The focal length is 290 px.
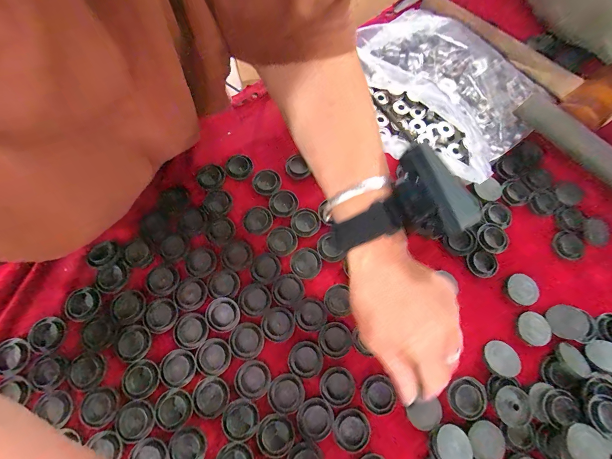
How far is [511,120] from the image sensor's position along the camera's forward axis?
1.136 ft

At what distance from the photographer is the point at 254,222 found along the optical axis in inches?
12.83

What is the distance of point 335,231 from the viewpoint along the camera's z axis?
1.035 feet

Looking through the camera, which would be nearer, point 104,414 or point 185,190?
point 104,414

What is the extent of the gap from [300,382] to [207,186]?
0.757ft

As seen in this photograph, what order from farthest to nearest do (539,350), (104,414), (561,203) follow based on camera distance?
(561,203) → (539,350) → (104,414)

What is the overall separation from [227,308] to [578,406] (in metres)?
0.337

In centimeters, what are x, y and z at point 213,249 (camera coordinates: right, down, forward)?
(-10.0, 2.1, 31.2)

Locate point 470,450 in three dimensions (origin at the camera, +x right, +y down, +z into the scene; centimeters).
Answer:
(14.3, 19.2, 25.0)

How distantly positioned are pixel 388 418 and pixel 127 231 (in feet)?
1.047

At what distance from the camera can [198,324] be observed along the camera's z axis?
0.286m

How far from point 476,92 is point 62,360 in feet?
1.733

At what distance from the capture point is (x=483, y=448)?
0.253 metres

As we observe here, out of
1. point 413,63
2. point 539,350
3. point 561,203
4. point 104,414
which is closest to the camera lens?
point 104,414

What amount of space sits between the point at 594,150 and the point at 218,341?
0.433 m

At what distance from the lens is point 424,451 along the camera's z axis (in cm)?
25.7

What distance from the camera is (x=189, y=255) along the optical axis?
0.308 meters

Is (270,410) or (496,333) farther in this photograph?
(496,333)

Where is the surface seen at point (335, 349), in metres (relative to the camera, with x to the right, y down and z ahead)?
(0.029, 0.118, 0.283)

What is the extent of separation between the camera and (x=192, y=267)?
30.5cm

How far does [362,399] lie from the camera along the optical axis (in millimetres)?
270

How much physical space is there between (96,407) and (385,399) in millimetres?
263

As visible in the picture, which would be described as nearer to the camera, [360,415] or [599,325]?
[360,415]
